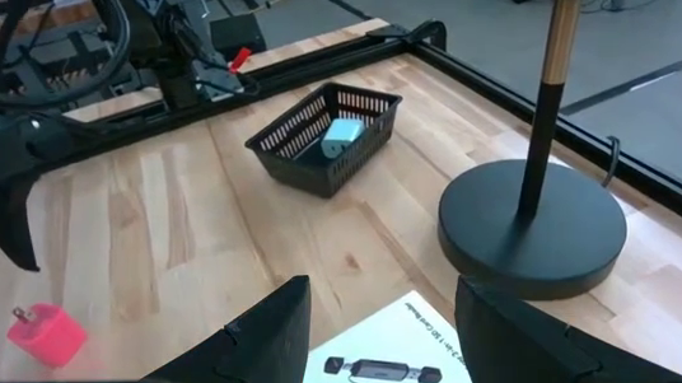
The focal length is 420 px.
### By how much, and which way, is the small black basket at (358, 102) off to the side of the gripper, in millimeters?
4 mm left.

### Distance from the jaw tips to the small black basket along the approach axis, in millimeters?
441 mm.

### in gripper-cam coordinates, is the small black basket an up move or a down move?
Up.

